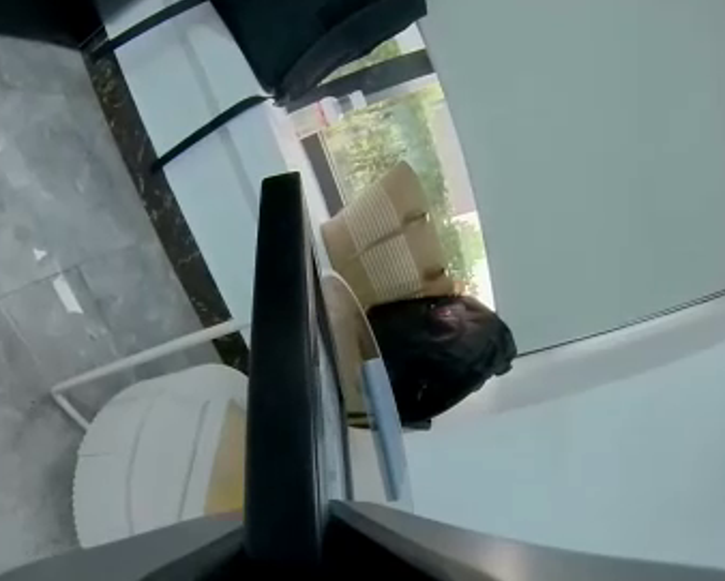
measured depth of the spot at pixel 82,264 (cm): 51.3
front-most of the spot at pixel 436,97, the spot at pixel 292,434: spot at pixel 292,434
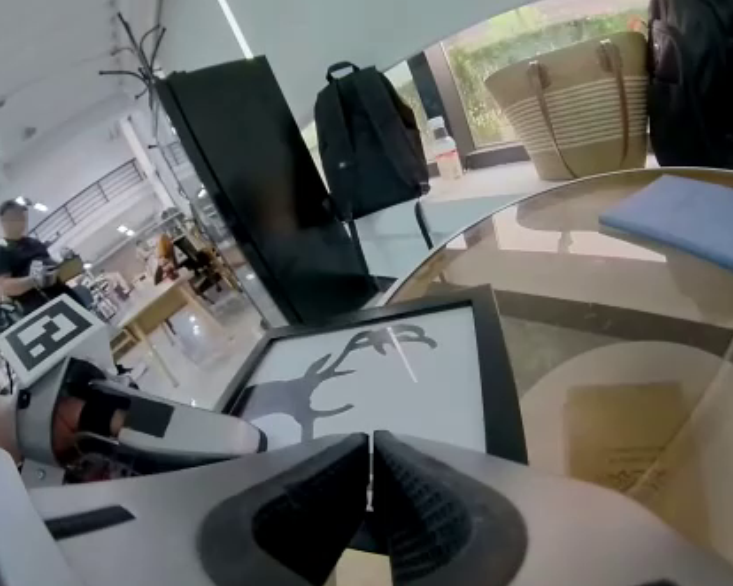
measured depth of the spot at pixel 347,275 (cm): 122.1
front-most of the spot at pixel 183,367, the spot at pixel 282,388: spot at pixel 282,388
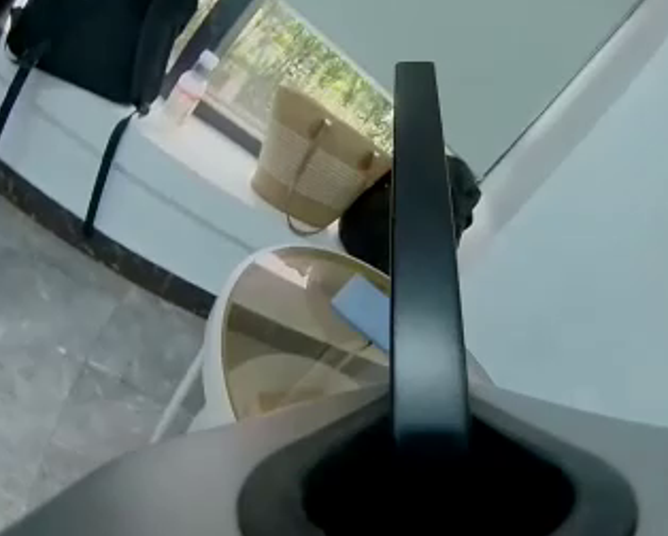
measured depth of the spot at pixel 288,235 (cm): 83.4
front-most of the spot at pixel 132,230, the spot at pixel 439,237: spot at pixel 439,237
